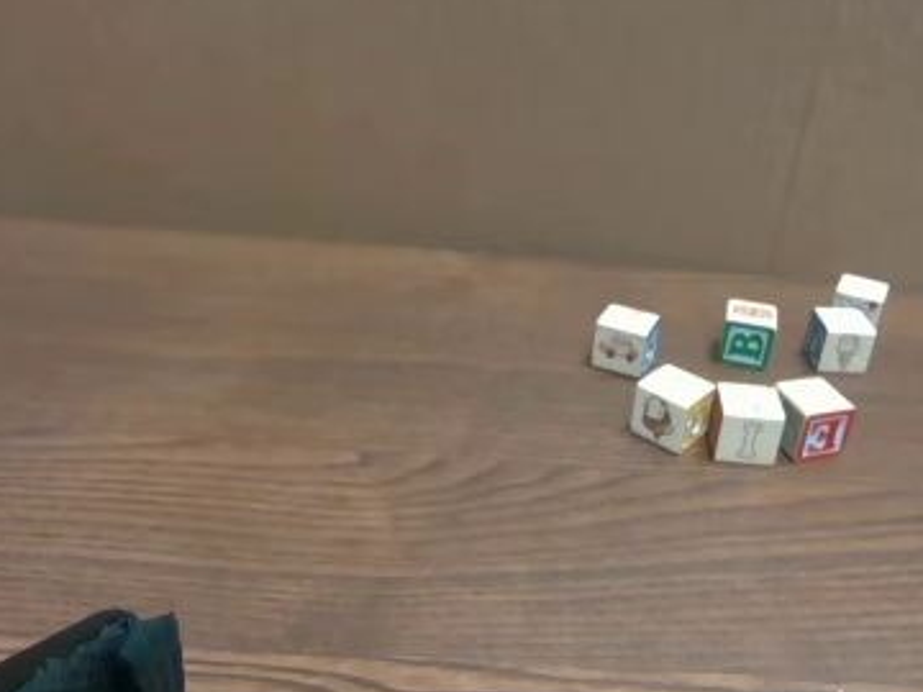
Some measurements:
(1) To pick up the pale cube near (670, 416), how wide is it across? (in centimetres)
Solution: 3.9 centimetres
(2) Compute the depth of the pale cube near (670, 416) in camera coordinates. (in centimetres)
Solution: 40.6 centimetres
